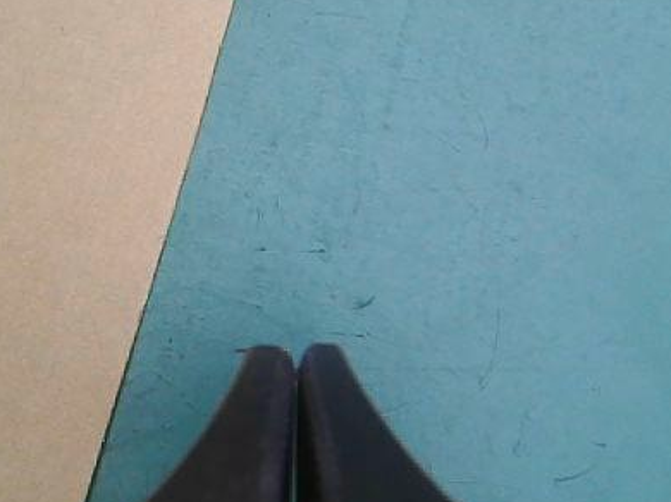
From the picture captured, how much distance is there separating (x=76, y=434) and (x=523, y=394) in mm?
146

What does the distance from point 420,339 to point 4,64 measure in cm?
17.1

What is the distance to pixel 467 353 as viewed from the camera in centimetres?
29.1

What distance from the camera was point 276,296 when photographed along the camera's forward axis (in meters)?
0.287

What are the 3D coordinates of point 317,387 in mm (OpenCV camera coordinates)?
(-2, 17, 106)

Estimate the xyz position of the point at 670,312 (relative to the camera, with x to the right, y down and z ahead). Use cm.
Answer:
(11.3, 2.0, 30.0)

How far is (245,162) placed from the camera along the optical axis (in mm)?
291

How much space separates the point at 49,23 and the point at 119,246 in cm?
8.4

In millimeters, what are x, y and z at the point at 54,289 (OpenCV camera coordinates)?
(-93, 13, 278)

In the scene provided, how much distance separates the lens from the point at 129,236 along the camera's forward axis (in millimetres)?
283

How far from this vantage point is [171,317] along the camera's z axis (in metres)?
0.282

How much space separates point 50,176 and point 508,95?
0.163 meters

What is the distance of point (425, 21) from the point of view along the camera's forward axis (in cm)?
30.5

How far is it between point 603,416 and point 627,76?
0.119 m

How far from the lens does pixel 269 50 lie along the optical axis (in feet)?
0.977

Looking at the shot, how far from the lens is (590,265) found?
29.9 cm

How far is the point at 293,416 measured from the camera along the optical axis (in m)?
0.101

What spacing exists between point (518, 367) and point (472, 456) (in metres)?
0.033
